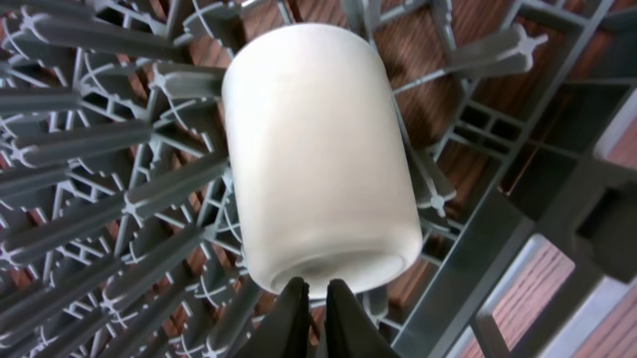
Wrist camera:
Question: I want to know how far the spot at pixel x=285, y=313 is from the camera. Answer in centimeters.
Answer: 7.0 cm.

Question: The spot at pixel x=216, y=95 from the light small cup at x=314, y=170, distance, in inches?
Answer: 3.1 in.

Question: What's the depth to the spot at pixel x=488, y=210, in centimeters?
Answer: 17.5 cm.

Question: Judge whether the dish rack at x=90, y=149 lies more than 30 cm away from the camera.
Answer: No.

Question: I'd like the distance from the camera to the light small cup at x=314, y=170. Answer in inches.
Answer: 3.8 in.

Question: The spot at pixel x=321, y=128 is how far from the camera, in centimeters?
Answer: 10.3 cm.

